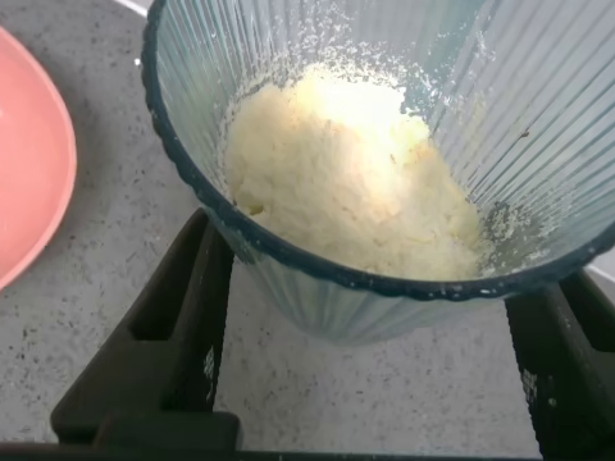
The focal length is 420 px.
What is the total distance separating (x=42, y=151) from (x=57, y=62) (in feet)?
0.328

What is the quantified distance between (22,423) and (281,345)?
14.1 cm

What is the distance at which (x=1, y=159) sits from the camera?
212mm

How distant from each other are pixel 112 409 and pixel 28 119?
0.594ft

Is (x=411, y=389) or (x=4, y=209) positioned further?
(x=411, y=389)

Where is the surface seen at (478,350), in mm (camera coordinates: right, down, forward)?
(153, 107, 362)

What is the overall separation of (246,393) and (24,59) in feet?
0.676

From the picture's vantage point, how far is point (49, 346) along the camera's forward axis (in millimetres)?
218

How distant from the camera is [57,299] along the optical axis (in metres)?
0.226

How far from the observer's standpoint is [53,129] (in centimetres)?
18.8

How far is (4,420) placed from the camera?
20.2cm

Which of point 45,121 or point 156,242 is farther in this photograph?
point 156,242

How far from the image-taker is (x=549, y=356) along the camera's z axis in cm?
8.4

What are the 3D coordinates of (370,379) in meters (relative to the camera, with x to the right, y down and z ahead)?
(0.047, 0.110, 0.302)

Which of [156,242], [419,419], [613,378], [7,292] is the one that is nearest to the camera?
[613,378]

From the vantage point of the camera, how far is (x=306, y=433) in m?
0.268

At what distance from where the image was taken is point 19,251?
17.5 cm

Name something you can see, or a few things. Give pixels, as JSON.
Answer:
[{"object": "cup", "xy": [434, 154]}]
